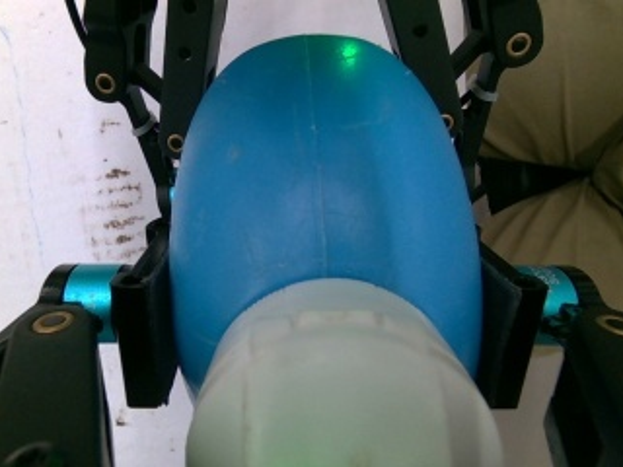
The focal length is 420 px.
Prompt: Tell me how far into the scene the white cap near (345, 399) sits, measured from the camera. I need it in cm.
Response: 5 centimetres.

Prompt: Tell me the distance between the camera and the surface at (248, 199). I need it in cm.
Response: 7 centimetres.

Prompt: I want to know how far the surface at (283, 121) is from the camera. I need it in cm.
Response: 7 centimetres.

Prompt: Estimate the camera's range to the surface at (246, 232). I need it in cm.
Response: 7 centimetres.

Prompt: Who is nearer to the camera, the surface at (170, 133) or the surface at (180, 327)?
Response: The surface at (180, 327).

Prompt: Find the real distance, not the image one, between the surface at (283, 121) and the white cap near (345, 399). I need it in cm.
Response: 4 centimetres.

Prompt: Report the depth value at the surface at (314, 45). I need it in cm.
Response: 7 centimetres.

